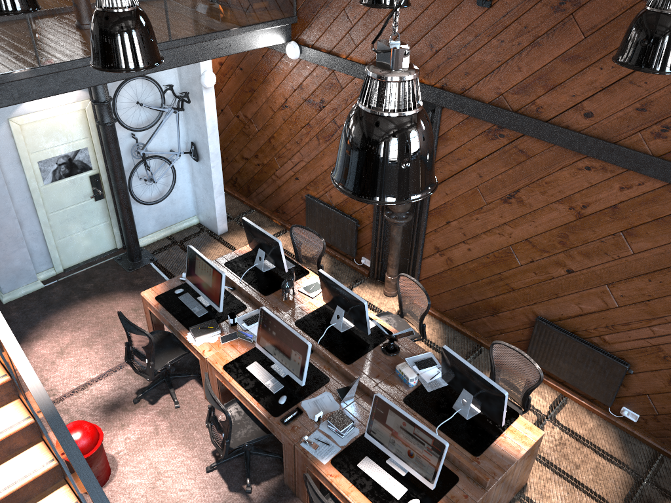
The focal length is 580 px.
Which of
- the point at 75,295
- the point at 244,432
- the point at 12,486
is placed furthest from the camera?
the point at 75,295

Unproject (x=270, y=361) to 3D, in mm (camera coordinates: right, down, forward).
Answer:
(-645, 1086, 5750)

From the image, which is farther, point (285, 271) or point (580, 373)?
point (285, 271)

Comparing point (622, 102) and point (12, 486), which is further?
point (622, 102)

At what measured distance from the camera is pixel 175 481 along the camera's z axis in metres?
5.46

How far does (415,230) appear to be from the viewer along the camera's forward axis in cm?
722

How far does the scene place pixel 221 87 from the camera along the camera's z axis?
29.5 ft

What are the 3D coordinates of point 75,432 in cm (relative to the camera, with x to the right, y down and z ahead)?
(-226, 157, 505)

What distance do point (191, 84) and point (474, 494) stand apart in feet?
19.9

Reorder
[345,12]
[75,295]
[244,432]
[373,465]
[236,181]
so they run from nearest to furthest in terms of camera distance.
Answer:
1. [373,465]
2. [244,432]
3. [345,12]
4. [75,295]
5. [236,181]

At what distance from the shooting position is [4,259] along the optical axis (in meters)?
7.29

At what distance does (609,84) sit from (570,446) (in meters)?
3.53

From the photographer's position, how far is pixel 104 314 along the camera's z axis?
7.37 m

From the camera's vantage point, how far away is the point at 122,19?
11.2ft

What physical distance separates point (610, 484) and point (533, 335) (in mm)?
1613

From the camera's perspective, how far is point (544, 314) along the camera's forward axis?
6298 mm

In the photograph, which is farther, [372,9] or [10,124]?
[10,124]

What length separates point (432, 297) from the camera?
7.45m

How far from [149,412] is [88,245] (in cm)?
316

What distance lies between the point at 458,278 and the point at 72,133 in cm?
516

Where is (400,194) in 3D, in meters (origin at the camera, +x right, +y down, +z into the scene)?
(0.26, -0.22, 2.28)

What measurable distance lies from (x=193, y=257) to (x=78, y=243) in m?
2.67

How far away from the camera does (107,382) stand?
6.44 metres
